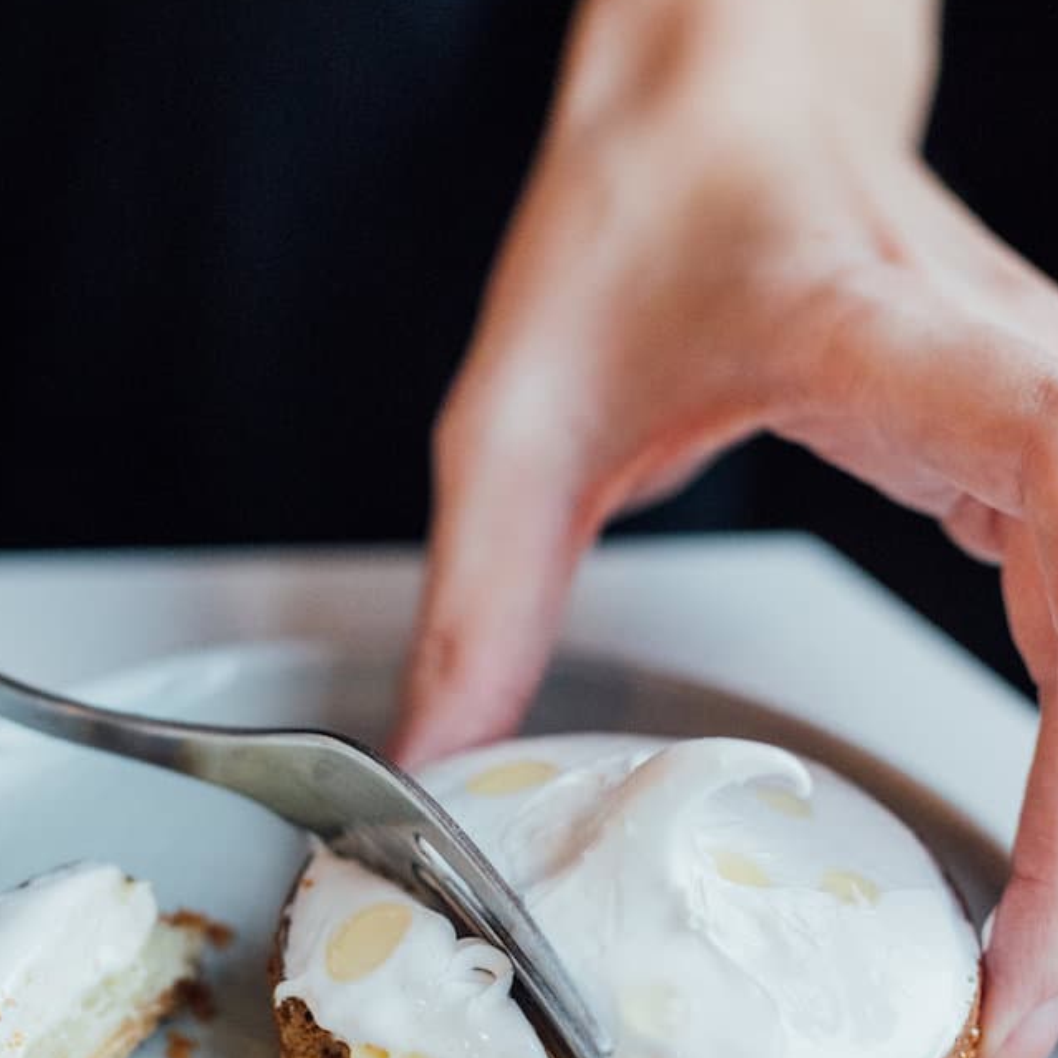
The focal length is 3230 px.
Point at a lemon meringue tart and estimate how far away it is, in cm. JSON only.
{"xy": [676, 971], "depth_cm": 38.5}
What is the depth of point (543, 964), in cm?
38.8
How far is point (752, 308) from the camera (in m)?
0.467
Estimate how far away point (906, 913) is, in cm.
39.7
